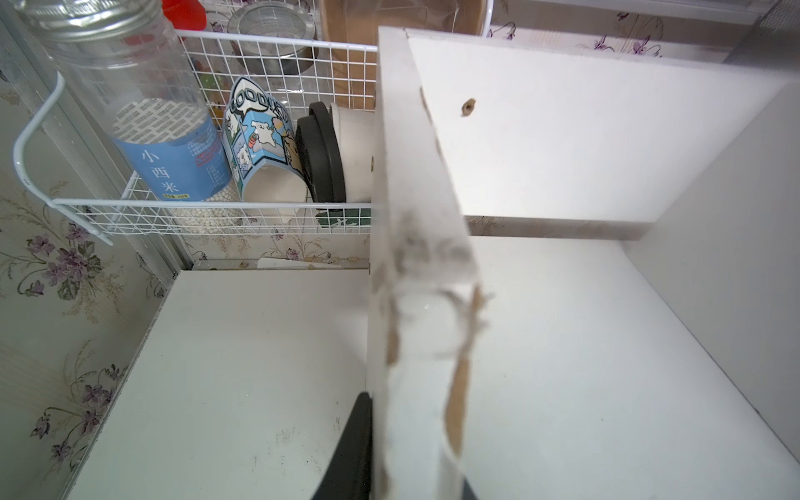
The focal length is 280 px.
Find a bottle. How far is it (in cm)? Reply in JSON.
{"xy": [165, 142], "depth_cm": 17.6}
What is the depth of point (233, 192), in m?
0.23
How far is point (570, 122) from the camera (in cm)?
12.9
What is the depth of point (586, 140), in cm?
13.6
